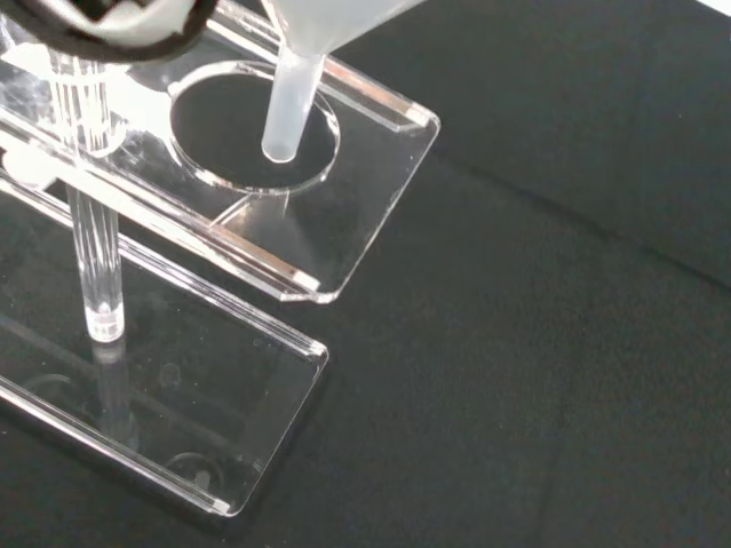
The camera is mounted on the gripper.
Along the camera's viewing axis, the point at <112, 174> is 0.174 m out.
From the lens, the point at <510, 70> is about 0.537 m away.
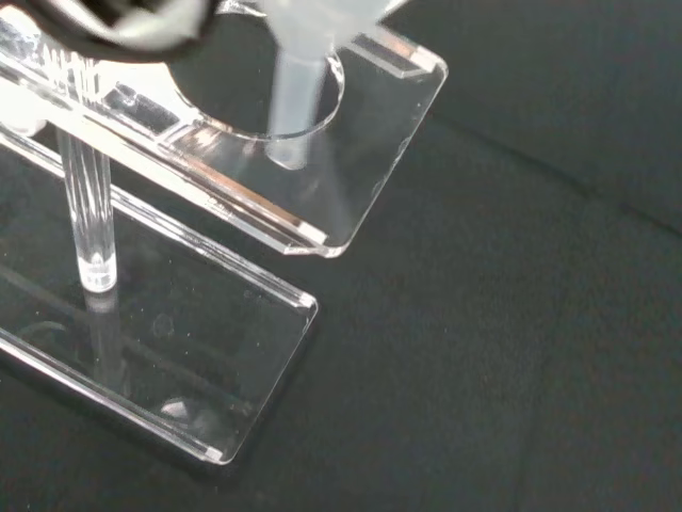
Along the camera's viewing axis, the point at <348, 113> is 0.169 m out.
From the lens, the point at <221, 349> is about 0.323 m away.
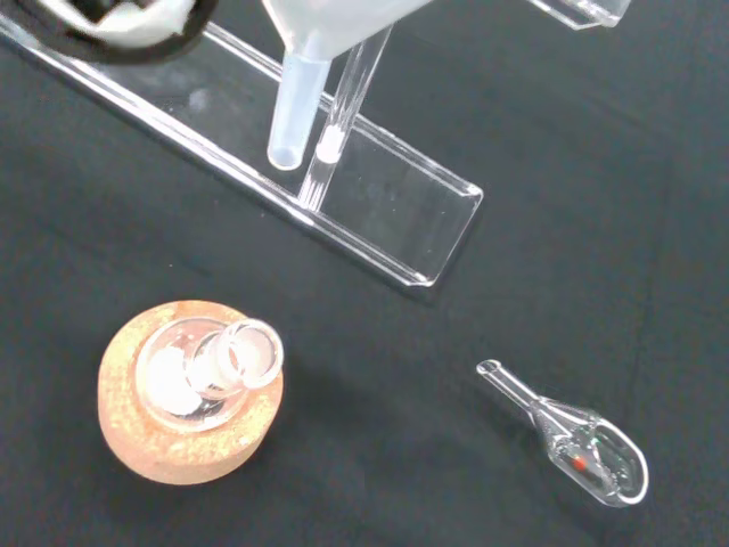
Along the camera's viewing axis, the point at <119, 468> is 0.308 m out.
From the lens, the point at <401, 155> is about 0.473 m away.
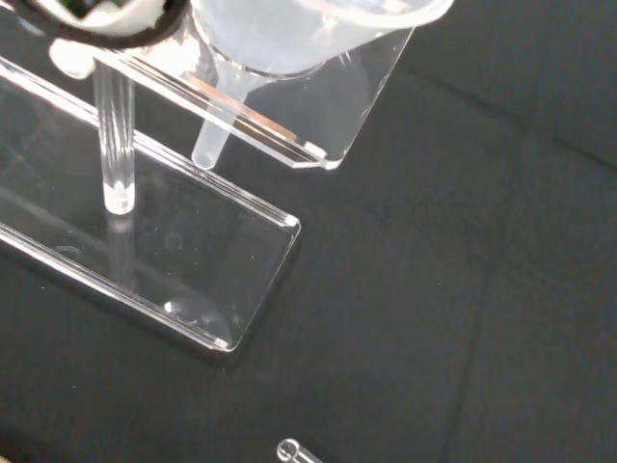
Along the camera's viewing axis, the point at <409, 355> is 0.363 m out.
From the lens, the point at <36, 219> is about 0.333 m away.
